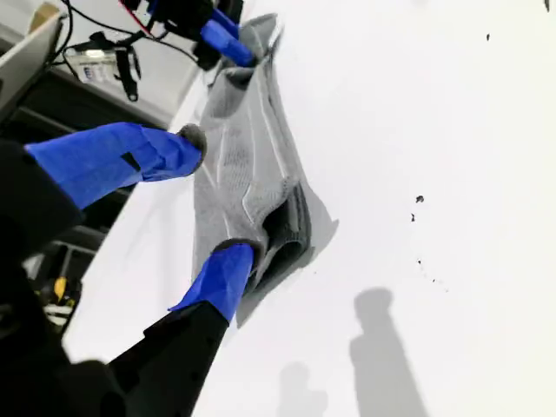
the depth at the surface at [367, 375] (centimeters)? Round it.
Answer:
The surface at [367, 375] sits about 16 cm away.
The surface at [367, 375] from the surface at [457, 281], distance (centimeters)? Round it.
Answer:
The distance is about 5 cm.
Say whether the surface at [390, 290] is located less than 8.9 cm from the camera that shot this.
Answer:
No.
